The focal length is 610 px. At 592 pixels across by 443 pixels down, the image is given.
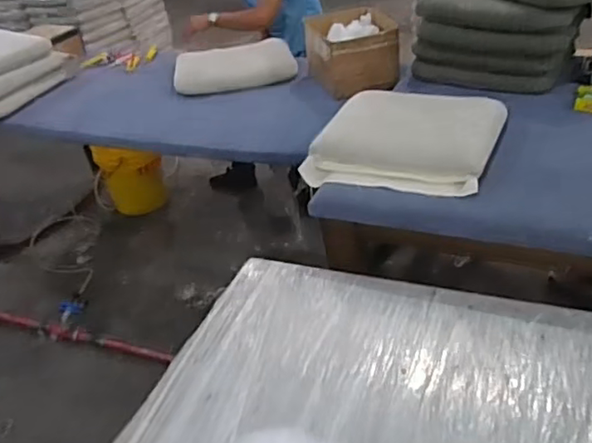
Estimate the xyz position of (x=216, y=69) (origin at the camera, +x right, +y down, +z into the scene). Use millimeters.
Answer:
(-278, -533, 2159)

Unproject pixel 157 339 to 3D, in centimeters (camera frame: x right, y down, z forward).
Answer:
(-53.0, 45.3, 235.7)

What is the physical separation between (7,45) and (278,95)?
1.031m

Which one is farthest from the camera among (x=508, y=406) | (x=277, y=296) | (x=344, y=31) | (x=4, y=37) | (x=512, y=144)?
(x=4, y=37)

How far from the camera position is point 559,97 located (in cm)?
175.9

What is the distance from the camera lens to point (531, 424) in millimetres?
1044

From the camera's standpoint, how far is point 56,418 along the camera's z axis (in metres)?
1.991

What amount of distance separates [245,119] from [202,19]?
0.747 meters

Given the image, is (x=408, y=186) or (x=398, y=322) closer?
(x=398, y=322)

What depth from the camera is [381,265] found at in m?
2.338

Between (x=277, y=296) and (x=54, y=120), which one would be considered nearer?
(x=277, y=296)

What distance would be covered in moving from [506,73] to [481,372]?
1.037 metres

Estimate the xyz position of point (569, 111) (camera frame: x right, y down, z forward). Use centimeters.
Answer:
(76.1, -30.7, 169.6)

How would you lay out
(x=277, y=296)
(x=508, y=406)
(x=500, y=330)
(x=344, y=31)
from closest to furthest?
(x=508, y=406) < (x=500, y=330) < (x=277, y=296) < (x=344, y=31)

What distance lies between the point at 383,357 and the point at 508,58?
41.88 inches

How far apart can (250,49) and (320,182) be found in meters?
0.823

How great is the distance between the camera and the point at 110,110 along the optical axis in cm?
217.5

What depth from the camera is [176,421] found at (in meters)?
1.138

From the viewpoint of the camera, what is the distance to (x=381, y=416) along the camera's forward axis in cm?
109.7

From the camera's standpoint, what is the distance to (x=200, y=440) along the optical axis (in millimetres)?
1098

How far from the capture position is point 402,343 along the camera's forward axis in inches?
48.63

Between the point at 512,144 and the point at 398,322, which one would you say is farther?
the point at 512,144

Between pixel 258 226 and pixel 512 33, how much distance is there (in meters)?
1.477
